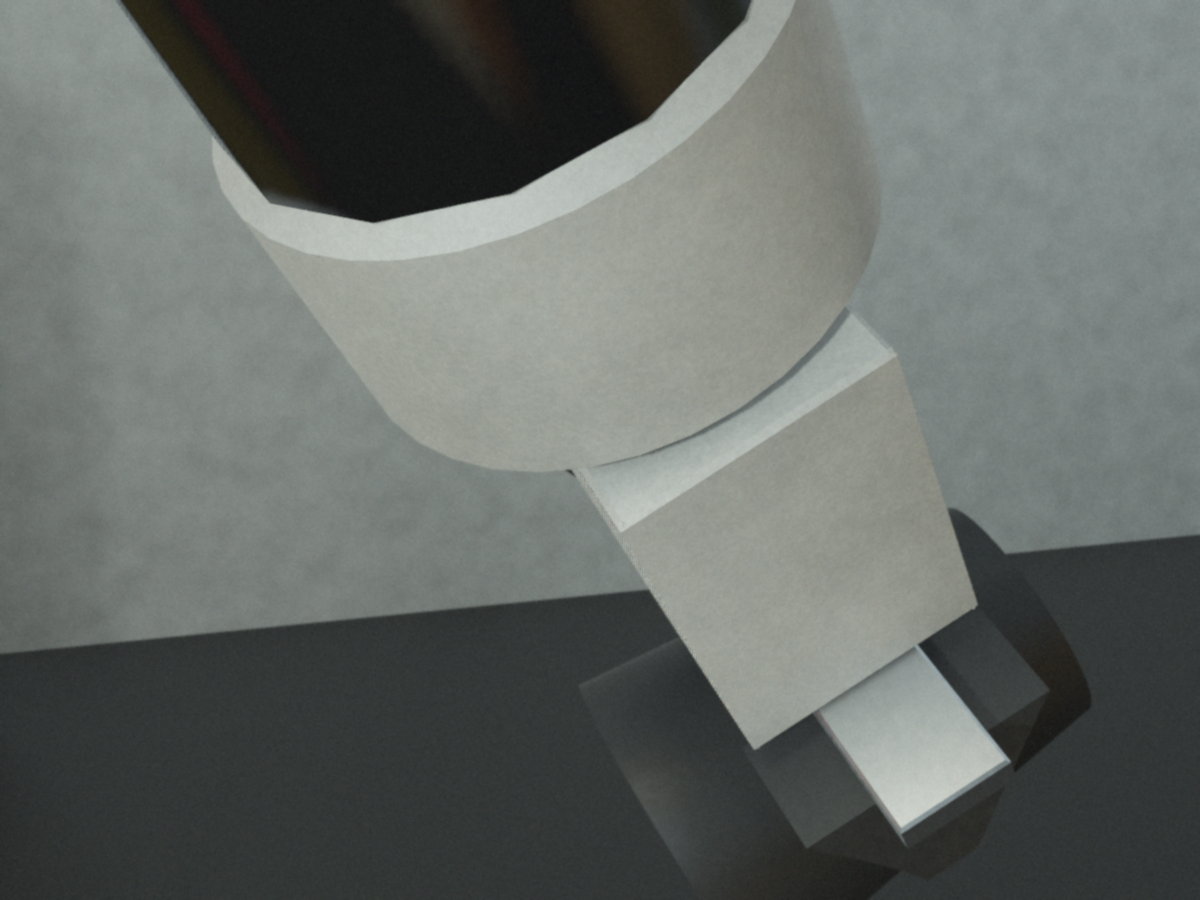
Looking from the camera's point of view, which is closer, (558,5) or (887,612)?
(558,5)

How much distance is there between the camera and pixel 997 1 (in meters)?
2.803

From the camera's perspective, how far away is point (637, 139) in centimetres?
14.8

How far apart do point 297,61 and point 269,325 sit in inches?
101.49

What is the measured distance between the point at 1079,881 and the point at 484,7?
224.6 cm

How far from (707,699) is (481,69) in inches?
6.36

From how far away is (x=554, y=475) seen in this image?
289.3cm

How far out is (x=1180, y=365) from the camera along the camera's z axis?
3.187 m

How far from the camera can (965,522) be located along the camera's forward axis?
289 mm

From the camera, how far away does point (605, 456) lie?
0.176m

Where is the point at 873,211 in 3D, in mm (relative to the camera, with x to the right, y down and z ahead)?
(32, -28, 182)

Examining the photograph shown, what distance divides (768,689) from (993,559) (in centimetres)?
8.8

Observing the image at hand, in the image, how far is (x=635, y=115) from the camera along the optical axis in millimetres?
147

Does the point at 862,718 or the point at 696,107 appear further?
the point at 862,718

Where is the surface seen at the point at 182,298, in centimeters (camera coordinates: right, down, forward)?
(-70.3, -25.5, 259.6)

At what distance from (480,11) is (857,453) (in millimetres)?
76

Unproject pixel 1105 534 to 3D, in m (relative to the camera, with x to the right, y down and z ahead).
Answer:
(1.077, 0.180, 3.285)

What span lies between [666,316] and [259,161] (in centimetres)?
4.4

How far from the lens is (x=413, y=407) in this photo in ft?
0.587

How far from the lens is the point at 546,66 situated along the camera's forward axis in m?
0.140
